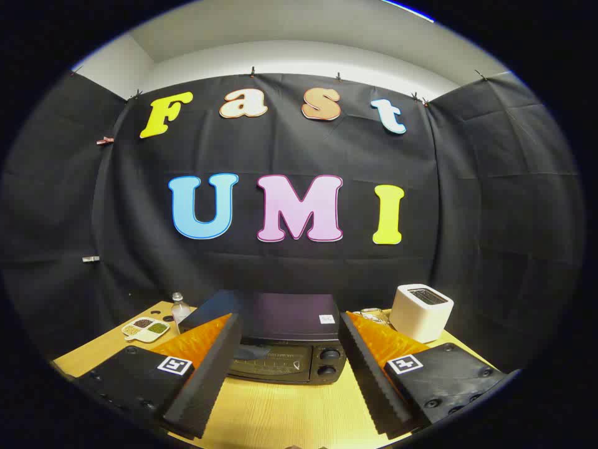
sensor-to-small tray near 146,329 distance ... 0.43m.
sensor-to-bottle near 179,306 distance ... 0.43m.
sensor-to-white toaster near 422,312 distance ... 0.42m.
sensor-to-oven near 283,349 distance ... 0.29m.
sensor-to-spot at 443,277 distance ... 0.89m.
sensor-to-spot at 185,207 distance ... 0.80m.
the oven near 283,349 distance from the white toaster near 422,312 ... 0.38m.
